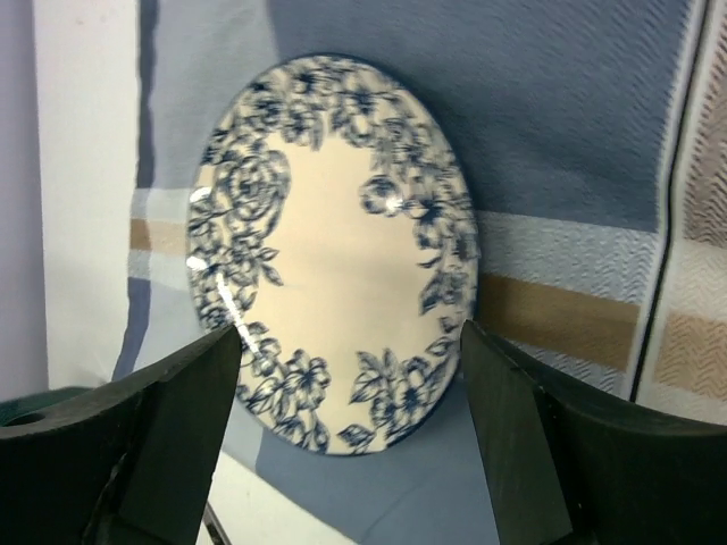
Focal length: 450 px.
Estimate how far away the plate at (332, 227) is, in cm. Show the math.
Actual size ≈ 21.1 cm
Edges: (316, 451), (347, 58)
Apparent size = sqrt((347 - 316)^2 + (451 - 58)^2) = 394 px
Depth = focal length * actual size / apparent size = 450 * 21.1 / 394 = 24.1 cm
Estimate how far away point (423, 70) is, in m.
0.200
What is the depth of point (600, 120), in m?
0.158
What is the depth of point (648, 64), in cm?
14.8
